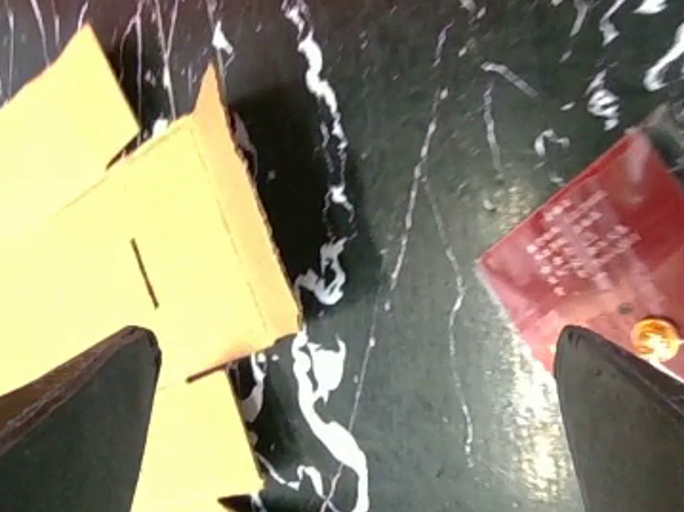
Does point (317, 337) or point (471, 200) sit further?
point (317, 337)

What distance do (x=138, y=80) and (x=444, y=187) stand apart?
13.7cm

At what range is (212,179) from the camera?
26.8cm

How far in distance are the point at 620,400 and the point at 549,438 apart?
108mm

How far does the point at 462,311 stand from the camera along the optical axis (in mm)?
221

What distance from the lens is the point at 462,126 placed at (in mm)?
210

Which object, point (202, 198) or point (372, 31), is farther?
point (202, 198)

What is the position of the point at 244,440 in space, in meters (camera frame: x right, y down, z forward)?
(-0.036, 0.068, 0.278)

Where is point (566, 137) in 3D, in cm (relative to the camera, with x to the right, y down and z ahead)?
(5.9, -3.1, 19.3)

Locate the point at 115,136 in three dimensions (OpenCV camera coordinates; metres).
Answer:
(-0.088, -0.047, 0.293)

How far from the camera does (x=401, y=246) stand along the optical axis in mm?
230

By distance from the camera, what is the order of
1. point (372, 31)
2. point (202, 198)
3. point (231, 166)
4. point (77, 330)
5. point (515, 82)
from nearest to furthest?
1. point (515, 82)
2. point (372, 31)
3. point (231, 166)
4. point (202, 198)
5. point (77, 330)

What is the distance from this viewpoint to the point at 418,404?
23.7cm

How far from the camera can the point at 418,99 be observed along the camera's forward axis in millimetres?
217

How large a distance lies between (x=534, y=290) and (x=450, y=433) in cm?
5.6

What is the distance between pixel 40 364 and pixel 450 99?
249 millimetres

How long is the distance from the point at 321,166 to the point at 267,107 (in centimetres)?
2.9

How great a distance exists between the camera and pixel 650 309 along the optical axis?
0.607 ft

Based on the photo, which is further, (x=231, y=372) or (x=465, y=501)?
(x=231, y=372)

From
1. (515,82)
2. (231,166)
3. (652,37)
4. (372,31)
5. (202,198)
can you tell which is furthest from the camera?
(202,198)

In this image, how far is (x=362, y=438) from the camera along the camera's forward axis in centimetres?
25.3

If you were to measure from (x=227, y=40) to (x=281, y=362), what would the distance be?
0.374 feet

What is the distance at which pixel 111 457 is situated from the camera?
0.120m
